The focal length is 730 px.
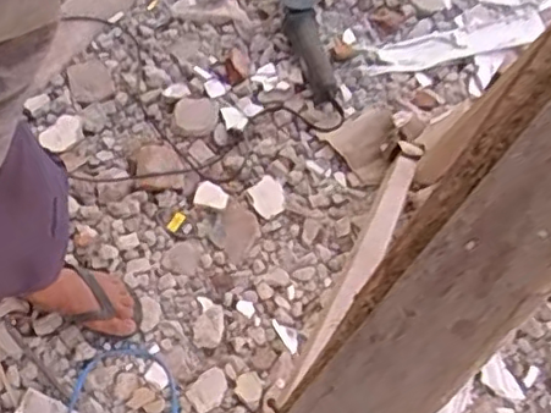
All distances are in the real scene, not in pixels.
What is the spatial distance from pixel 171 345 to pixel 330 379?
1007mm

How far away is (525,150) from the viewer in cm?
28.6

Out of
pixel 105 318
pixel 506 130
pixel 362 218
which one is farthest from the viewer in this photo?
pixel 362 218

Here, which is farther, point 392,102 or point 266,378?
point 392,102

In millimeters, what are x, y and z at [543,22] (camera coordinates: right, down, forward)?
(493, -341, 1532)

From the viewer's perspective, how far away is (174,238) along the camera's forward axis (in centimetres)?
136.5

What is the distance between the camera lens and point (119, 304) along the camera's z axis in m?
1.250

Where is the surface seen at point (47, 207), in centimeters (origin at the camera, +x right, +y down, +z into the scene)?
(-26.3, 0.0, 81.7)

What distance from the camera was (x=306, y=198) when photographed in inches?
56.27

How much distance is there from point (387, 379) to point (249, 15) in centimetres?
137.8

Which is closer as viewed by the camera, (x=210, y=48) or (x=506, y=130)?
(x=506, y=130)

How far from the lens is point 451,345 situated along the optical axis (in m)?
0.276

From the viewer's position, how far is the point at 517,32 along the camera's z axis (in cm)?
156.9

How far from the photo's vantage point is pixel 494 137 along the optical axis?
0.350 metres

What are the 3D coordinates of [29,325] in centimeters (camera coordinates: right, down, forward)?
(-44.0, 21.3, 124.9)

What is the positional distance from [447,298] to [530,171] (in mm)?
53

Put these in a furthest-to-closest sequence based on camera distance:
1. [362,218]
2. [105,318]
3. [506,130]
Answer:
[362,218], [105,318], [506,130]

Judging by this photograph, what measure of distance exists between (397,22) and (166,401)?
0.902 meters

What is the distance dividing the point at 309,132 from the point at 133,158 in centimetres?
34.7

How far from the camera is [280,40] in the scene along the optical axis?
1.554 m

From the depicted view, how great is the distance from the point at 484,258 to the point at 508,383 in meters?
1.141

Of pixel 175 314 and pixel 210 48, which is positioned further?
pixel 210 48

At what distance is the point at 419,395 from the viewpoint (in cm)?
27.9
